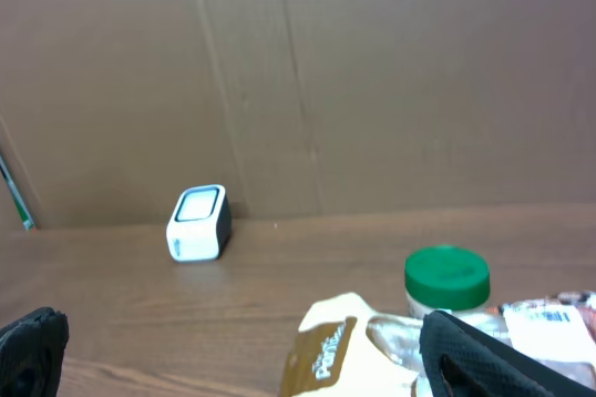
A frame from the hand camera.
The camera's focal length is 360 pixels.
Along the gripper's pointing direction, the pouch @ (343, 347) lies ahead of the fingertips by 12.1 cm.
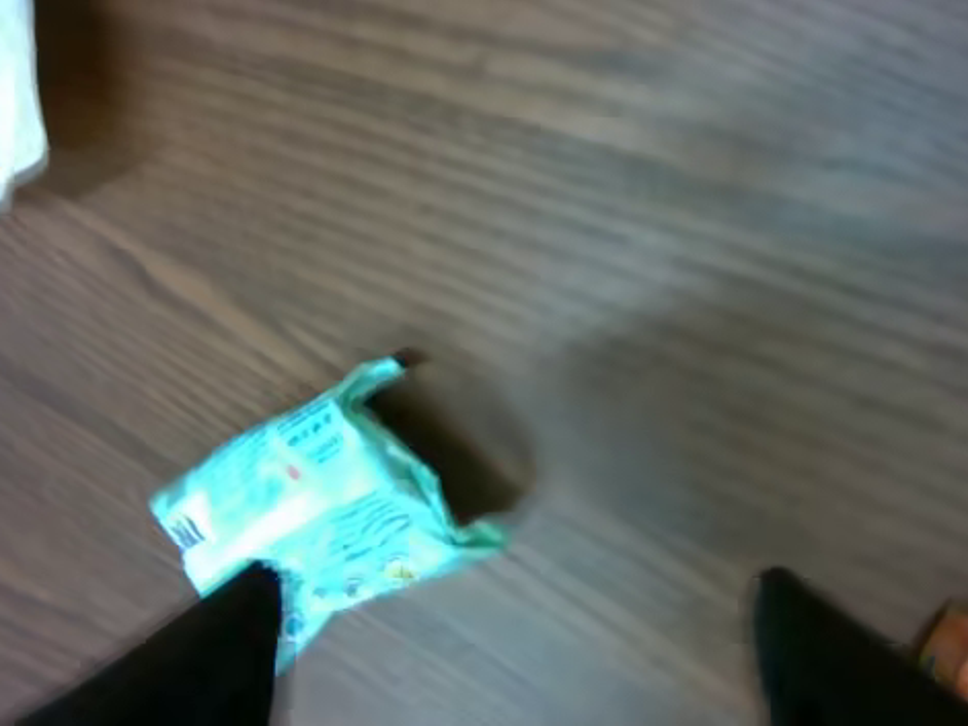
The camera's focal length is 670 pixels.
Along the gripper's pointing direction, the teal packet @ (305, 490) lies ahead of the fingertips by 8.7 cm.
